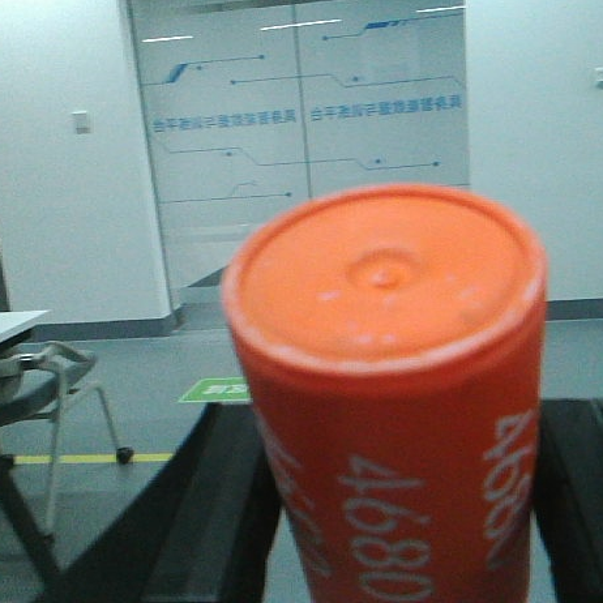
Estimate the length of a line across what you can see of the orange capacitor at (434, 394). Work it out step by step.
Actual size ~ 3.8 cm
Edges: (251, 394), (539, 394)
Size in pixels = 539 - 251 = 288 px
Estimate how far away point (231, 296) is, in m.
0.087
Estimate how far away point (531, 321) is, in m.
0.082
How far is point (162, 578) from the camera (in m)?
0.075
